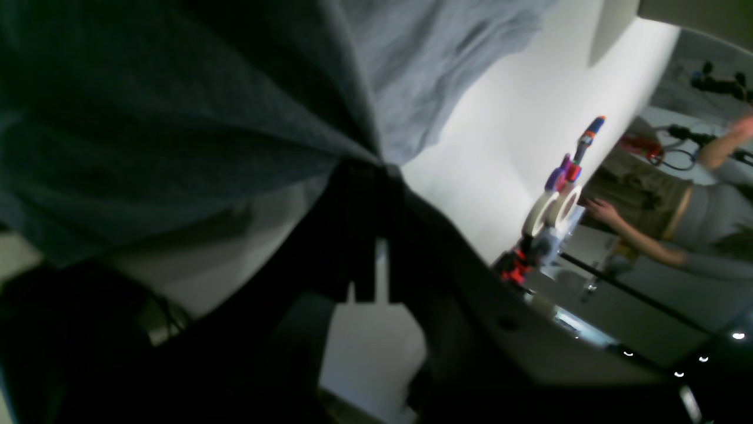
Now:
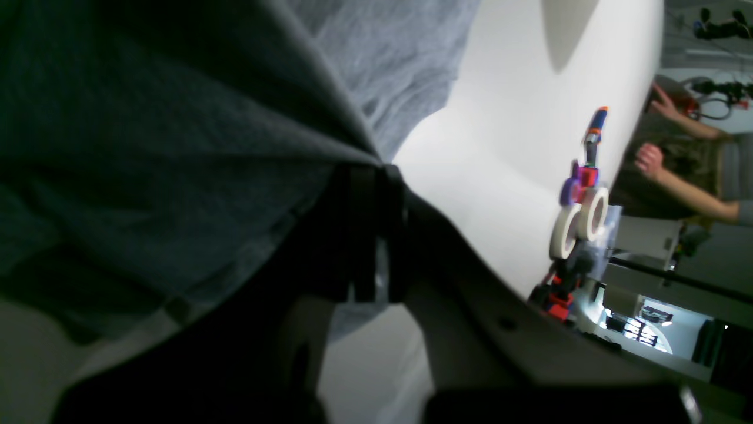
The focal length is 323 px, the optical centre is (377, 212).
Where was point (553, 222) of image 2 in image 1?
[533, 204]
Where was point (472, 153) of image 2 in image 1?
[517, 105]
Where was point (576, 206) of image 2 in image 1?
[555, 194]
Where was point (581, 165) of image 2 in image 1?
[571, 159]
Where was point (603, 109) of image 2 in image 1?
[601, 118]
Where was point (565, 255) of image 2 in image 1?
[533, 233]
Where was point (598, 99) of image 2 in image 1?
[602, 107]
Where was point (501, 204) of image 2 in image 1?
[514, 163]
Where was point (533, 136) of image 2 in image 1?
[554, 115]
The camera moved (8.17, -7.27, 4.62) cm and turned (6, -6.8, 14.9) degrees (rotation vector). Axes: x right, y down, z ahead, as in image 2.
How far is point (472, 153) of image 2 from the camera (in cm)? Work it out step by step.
Match in image 1: (517, 105)
Lens distortion: small
With the camera's turn undone = (517, 105) rotated by (-6, 6.8, -14.9) degrees = (529, 99)
Parallax in x = 529 − 472 = 57 px
Pixels from centre = 529 − 377 = 152 px
Depth = (focal length × move right − pixels from centre × move ahead) ÷ parallax = (323 × 8.17 − 152 × 4.62) ÷ 57 = (2638.91 − 702.24) ÷ 57 = 1936.67 ÷ 57 = 34.0 cm
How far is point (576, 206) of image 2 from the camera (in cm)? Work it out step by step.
Match in image 1: (555, 194)
Lens distortion: small
With the camera's turn undone = (555, 194) rotated by (-6, 6.8, -14.9) degrees = (599, 174)
Parallax in y = 174 − 206 = -32 px
Pixels from centre = 174 − 212 = -38 px
Depth = (focal length × move down − pixels from centre × move ahead) ÷ parallax = (323 × (-7.27) − (-38) × 4.62) ÷ (-32) = (-2348.21 − (-175.56)) ÷ (-32) = -2172.65 ÷ (-32) = 67.9 cm
